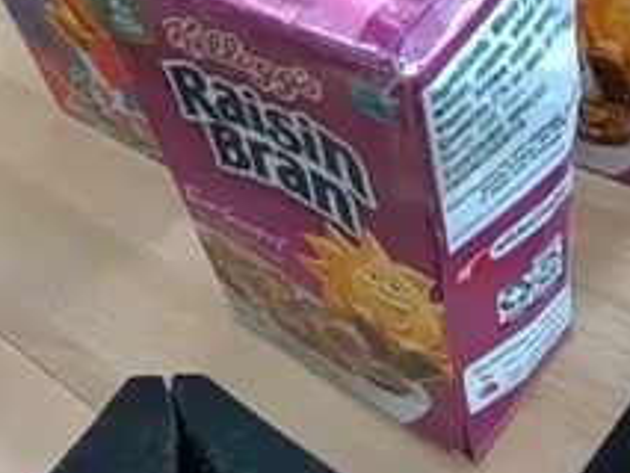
Prompt: Which is the more distant of the spot at pixel column 167, row 430 and the spot at pixel column 359, row 323?
Response: The spot at pixel column 359, row 323

Prompt: Which is the more distant of the spot at pixel column 628, row 338 and the spot at pixel column 72, row 172?
Response: The spot at pixel column 72, row 172

Prompt: Which is the more distant of the spot at pixel column 353, row 276 and the spot at pixel column 427, row 119?
Response: The spot at pixel column 353, row 276

Prompt: How far does the camera sit from the spot at pixel column 371, row 252 in centimeters? Spell it out.
Response: Eighteen centimetres

Prompt: Quick check: how far is the spot at pixel column 72, row 172 from the spot at pixel column 359, row 323 in centimeters? Spell it out.
Response: Fourteen centimetres

